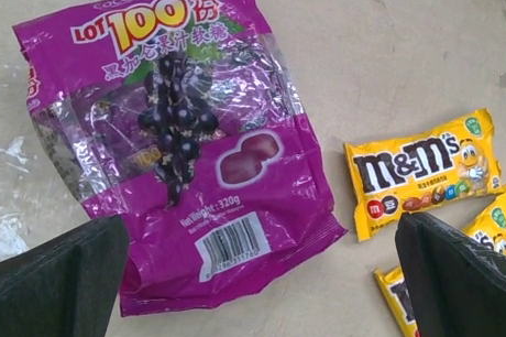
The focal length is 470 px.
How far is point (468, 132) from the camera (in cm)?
33.9
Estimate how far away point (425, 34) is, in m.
0.371
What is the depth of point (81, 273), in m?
0.117
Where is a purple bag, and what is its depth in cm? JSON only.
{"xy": [176, 134], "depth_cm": 24.0}
